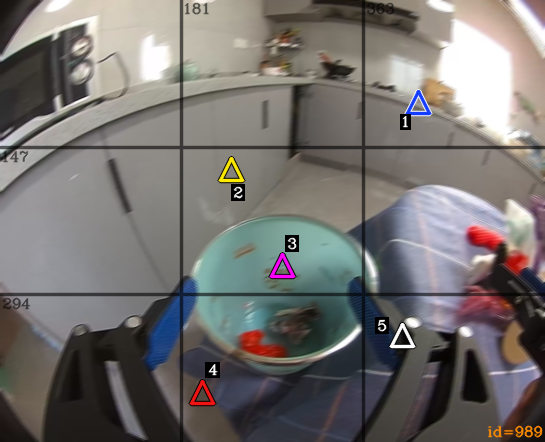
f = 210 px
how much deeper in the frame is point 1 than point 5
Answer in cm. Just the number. 108.8
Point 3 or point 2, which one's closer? point 3
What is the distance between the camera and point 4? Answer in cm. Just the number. 51.0
